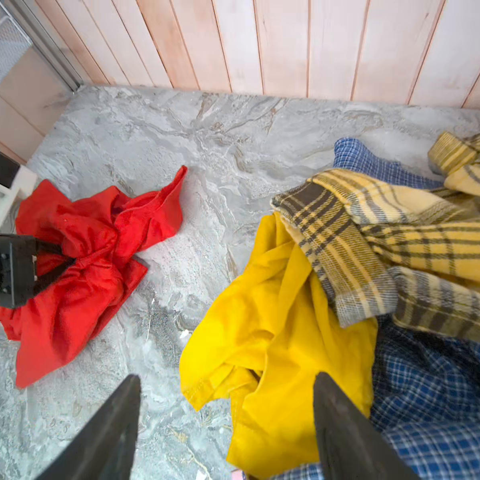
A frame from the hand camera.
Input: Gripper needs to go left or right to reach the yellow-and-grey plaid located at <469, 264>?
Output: right
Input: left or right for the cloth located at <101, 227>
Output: left
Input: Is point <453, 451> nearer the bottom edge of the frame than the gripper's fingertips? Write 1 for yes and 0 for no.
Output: 1
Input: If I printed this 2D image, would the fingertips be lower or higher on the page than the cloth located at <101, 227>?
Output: lower
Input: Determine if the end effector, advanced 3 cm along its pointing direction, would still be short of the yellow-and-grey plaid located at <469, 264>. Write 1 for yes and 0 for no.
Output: 1
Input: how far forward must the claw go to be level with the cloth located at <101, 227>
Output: 26.9 cm
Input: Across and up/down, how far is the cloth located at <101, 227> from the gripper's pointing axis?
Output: 16.6 cm to the left / 6.7 cm down
